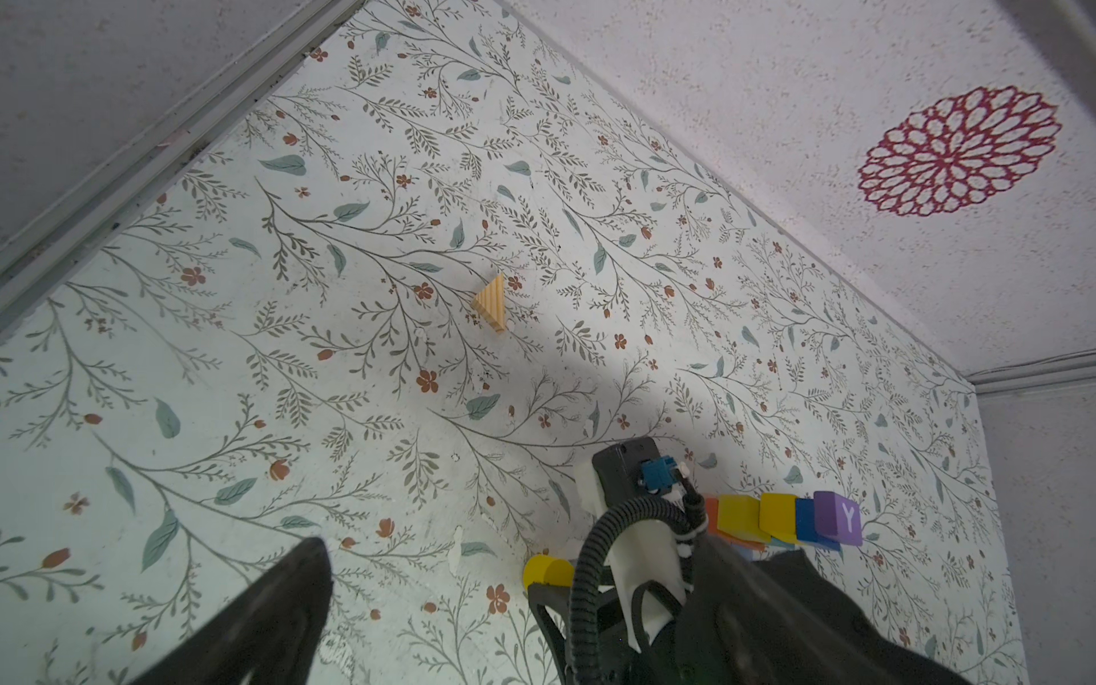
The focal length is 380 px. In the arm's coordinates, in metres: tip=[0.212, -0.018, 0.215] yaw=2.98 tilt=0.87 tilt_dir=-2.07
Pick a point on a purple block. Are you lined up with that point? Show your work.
Purple block: pixel (838, 518)
Spot straight below the gripper: (404, 509)
Gap right in the image ≈ 0.297 m
Gap up in the image ≈ -0.008 m
Image right, in the arm's axes = (cos(yaw), sin(yaw)) = (cos(2.98), sin(2.98)) = (-0.987, 0.161)
Image up, in the arm's axes = (-sin(yaw), cos(yaw)) = (-0.161, -0.987)
Move = gap right · image right + gap up · image up = 0.297 · (-0.987, 0.161) + (-0.008) · (-0.161, -0.987) = (-0.292, 0.056) m
Target = tip + move = (0.212, -0.018) + (-0.292, 0.056) = (-0.080, 0.038) m
Distance to move = √((-0.292)² + 0.056²) = 0.297 m
Lined up (within 0.02 m)? 0.297 ≥ 0.02, so no
